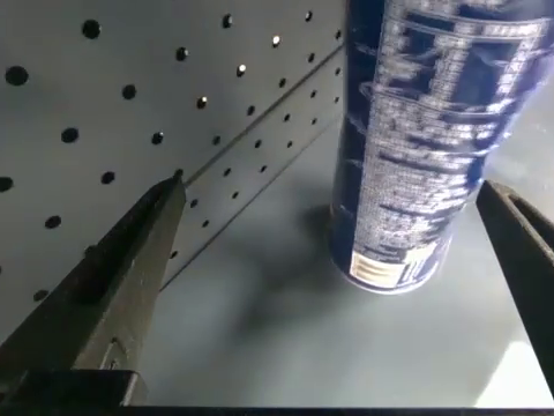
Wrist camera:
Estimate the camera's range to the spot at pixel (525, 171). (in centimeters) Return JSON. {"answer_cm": 24.9}
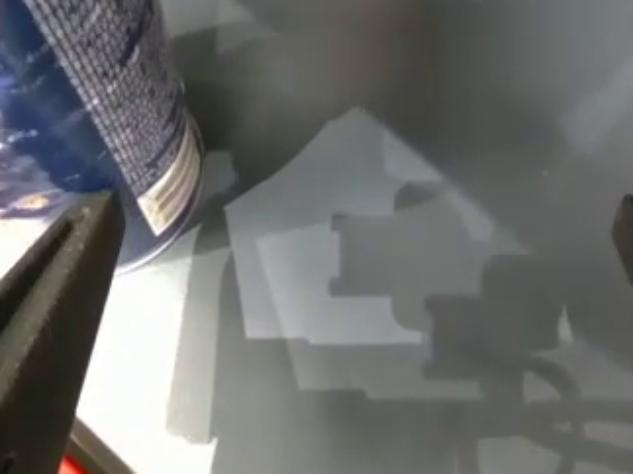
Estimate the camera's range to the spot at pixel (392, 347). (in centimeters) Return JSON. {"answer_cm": 20.4}
